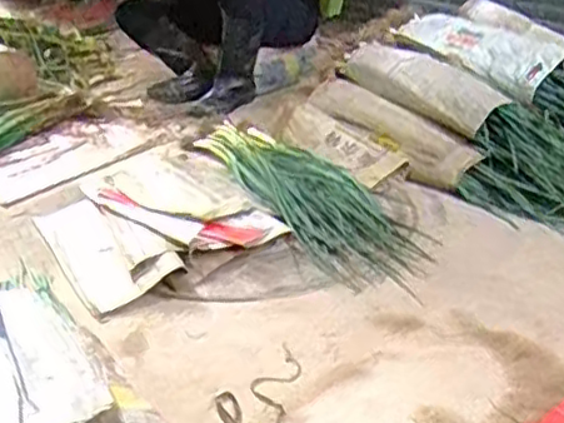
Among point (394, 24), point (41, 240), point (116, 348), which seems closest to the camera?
point (116, 348)

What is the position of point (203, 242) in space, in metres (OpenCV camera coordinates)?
(-0.161, 0.062, 1.582)

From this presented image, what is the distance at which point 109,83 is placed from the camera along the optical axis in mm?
2872

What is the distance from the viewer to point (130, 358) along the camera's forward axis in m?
1.295

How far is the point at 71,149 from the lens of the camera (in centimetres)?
230.7

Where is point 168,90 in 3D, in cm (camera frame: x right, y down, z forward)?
(-38.5, -40.9, 262.7)

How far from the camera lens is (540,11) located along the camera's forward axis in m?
2.246

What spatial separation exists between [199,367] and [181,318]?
0.182 meters

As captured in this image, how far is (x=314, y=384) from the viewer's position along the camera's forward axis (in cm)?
119.9

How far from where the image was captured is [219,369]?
1.247 metres

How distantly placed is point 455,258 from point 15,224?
106.9 cm

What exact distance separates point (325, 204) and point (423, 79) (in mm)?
474

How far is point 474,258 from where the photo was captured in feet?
5.093

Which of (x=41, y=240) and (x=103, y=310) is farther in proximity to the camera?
(x=41, y=240)

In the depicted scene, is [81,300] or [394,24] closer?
[81,300]

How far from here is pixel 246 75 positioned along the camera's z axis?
2.501 metres

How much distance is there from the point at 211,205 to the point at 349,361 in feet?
1.920

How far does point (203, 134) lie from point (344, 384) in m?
1.178

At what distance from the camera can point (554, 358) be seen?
122.3 centimetres

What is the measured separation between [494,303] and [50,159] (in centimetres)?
137.4

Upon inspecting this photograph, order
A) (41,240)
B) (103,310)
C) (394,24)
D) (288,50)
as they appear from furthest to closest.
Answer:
1. (288,50)
2. (394,24)
3. (41,240)
4. (103,310)

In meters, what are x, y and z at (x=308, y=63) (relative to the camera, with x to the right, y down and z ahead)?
(0.092, -0.519, 2.712)

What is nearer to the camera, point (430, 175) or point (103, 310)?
point (103, 310)
